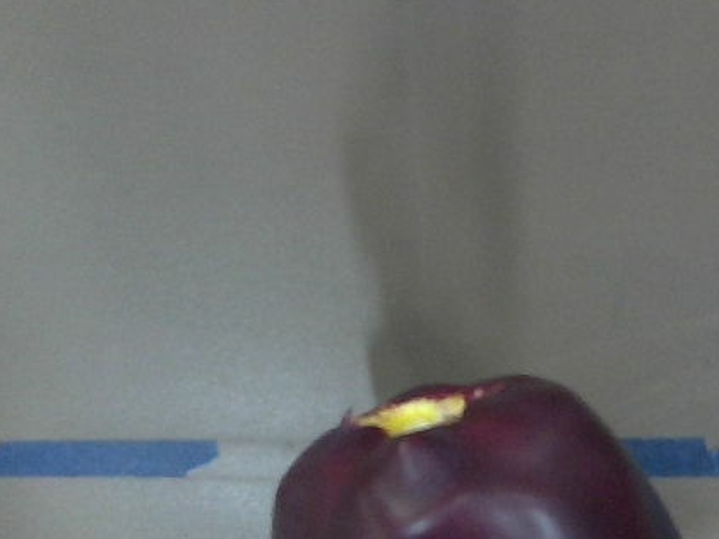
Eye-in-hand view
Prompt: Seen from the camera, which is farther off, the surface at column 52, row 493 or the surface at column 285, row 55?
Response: The surface at column 52, row 493

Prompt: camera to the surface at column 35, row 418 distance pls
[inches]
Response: 8 inches

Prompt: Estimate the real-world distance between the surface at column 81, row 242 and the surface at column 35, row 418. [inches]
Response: 2 inches

